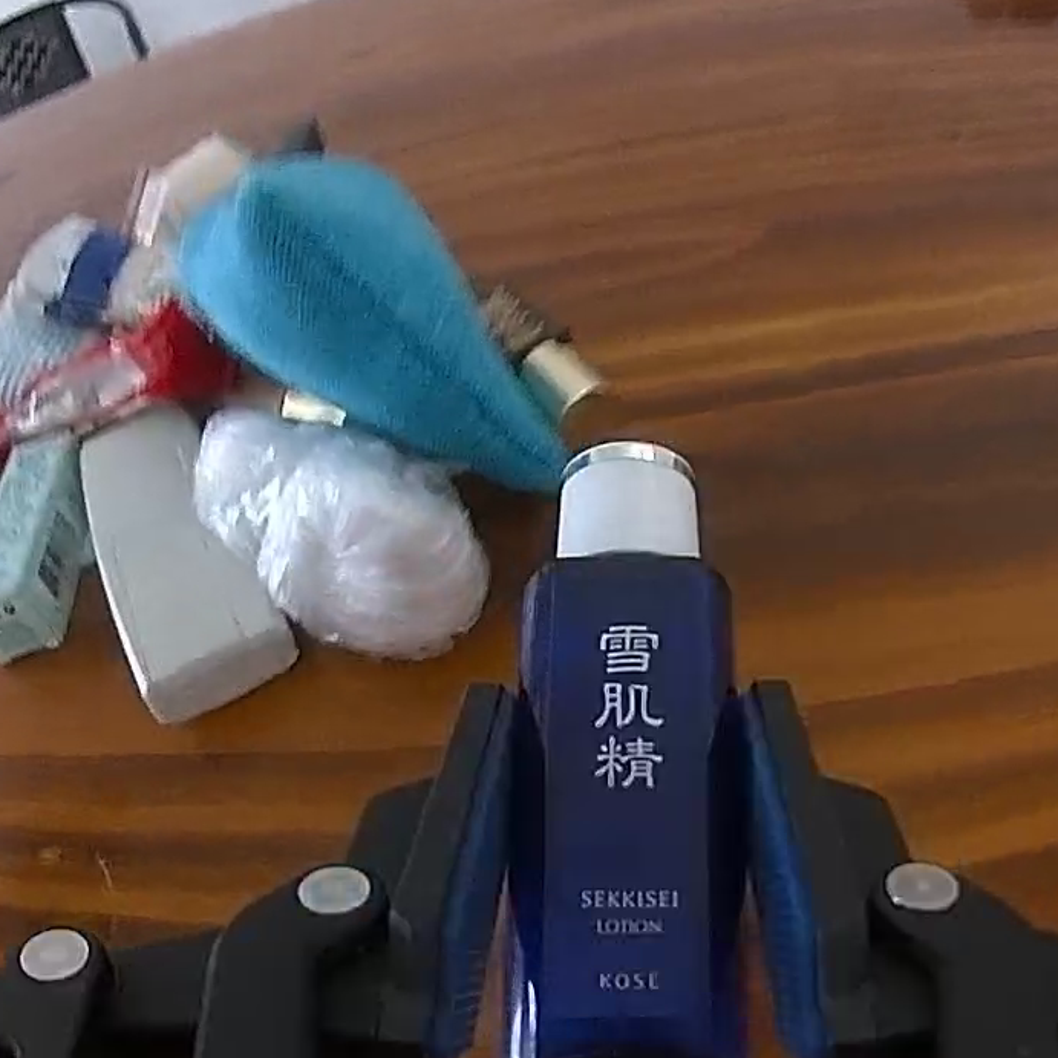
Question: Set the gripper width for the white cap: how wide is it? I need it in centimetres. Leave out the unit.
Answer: 1.9

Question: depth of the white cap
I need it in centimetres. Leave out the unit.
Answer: 12.9

